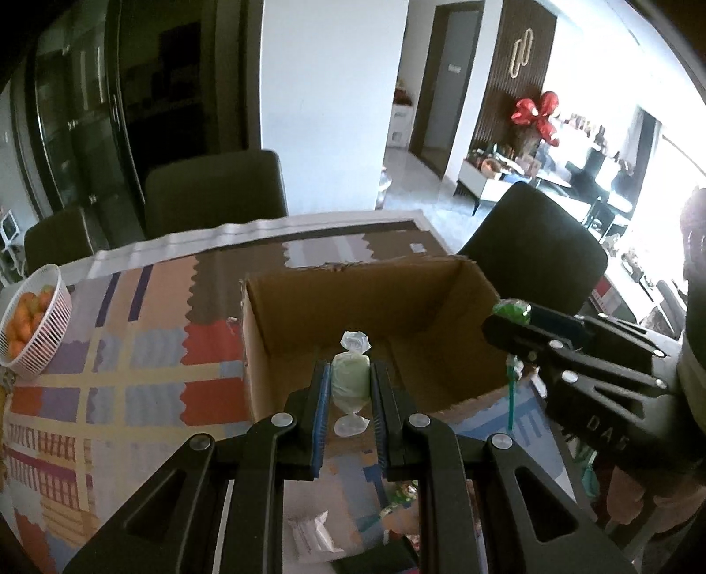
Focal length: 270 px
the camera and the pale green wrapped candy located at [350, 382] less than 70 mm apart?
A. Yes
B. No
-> B
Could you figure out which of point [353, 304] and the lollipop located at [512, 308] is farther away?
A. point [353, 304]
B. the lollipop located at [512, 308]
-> A
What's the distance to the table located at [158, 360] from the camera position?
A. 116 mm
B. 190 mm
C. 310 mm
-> C
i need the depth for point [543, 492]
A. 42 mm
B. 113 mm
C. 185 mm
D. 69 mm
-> A
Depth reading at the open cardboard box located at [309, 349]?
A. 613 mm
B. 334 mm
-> B
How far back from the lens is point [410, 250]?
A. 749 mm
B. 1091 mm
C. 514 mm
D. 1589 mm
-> C
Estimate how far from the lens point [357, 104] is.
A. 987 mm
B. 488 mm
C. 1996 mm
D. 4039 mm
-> A
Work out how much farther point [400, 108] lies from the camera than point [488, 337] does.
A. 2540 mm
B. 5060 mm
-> A
